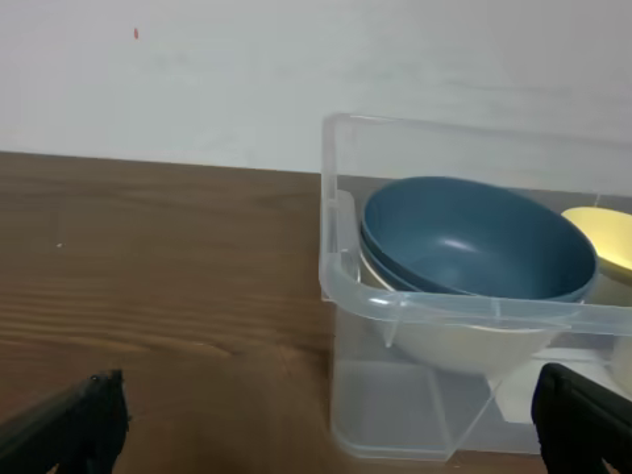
[INFO] farthest of the spot at (x=308, y=50) and the spot at (x=207, y=332): the spot at (x=308, y=50)
[INFO] viewer distance to the spot at (x=45, y=327): 32.4 centimetres
[INFO] the spot at (x=315, y=30) range from camera: 52.0 centimetres
[INFO] greater camera distance (the spot at (x=579, y=262), the spot at (x=123, y=86)): the spot at (x=123, y=86)
